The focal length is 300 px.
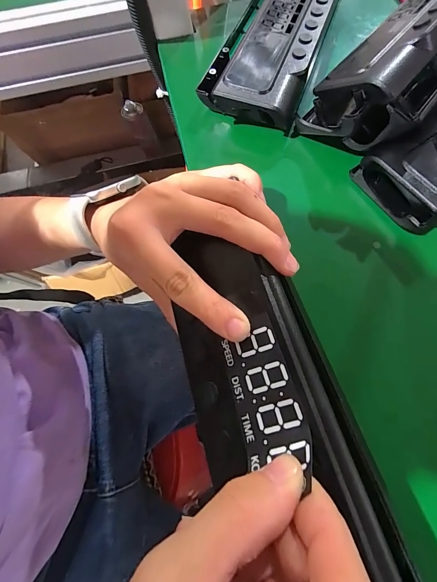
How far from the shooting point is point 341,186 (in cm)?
21.3

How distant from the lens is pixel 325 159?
220 mm

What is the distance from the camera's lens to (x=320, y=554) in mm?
110

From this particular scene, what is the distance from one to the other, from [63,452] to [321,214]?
1.073 ft

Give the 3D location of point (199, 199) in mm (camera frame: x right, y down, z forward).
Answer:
(-9, -53, 161)

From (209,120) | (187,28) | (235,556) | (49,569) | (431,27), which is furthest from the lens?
(49,569)

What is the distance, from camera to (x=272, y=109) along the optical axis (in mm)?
202

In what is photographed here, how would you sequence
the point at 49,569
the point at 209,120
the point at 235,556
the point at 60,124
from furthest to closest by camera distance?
the point at 60,124, the point at 49,569, the point at 209,120, the point at 235,556

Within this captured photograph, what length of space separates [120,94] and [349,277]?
991 mm

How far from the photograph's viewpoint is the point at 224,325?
0.517 ft

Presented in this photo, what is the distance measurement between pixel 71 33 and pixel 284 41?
276 millimetres

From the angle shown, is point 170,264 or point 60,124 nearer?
point 170,264

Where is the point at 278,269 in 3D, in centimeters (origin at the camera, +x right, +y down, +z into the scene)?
(3.4, -1.4, 16.0)

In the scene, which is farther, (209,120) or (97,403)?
(97,403)

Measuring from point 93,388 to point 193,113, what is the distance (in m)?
0.330

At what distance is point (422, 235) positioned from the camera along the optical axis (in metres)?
0.194

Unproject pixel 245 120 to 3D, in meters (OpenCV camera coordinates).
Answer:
(0.024, -0.153, 0.237)

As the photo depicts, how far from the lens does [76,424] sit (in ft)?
1.180

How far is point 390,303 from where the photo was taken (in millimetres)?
190

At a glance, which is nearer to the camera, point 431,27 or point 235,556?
point 235,556

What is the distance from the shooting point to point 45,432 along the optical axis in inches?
13.09

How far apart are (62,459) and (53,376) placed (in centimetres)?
7.4

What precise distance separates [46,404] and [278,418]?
0.275 m
